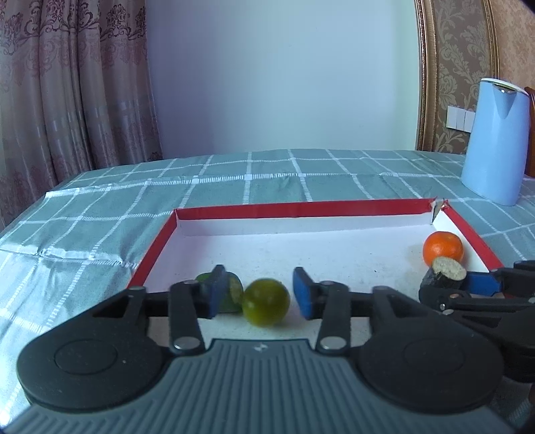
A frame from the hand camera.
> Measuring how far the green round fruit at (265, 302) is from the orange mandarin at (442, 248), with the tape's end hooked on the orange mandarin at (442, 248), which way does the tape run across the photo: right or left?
left
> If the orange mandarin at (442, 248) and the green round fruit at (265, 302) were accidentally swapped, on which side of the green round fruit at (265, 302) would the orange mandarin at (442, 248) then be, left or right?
left
